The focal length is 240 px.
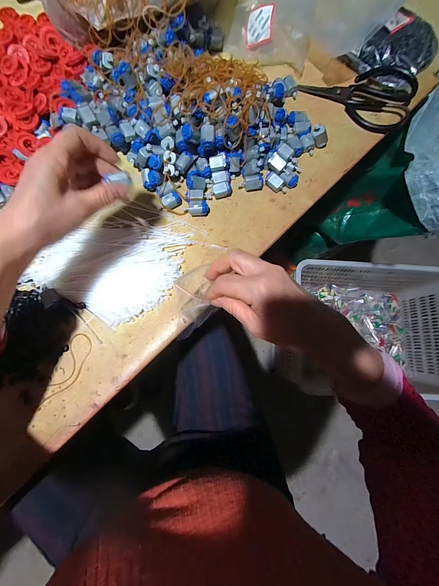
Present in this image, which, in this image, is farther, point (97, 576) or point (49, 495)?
point (49, 495)

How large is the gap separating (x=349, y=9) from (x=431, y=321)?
1.078 m

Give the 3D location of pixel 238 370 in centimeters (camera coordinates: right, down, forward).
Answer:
(4.2, 16.6, 51.4)

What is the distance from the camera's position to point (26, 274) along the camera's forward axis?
0.329 meters

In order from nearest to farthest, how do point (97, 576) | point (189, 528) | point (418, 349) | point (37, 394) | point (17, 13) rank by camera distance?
point (97, 576) → point (189, 528) → point (37, 394) → point (17, 13) → point (418, 349)

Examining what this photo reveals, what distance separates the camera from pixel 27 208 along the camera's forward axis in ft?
0.689

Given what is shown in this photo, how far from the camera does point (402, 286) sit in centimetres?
103.6

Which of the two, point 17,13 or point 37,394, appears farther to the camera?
point 17,13

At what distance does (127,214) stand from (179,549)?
0.392m

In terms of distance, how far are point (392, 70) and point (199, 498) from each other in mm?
663

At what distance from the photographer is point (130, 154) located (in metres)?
0.353

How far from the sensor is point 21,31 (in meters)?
0.405

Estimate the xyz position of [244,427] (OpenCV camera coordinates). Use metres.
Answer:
(0.047, 0.259, 0.457)

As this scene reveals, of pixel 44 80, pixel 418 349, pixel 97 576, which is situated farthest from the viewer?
pixel 418 349

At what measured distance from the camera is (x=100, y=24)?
34.3 centimetres

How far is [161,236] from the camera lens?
0.348 metres

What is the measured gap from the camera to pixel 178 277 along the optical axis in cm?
33.8

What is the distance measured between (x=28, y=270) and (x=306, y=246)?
2.287 ft

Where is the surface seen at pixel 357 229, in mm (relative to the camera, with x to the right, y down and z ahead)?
(339, -154, 583)

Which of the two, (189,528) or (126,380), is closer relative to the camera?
(189,528)

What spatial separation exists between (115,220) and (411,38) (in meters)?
0.543

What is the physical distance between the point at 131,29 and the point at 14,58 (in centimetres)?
21.0

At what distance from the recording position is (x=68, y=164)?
223mm
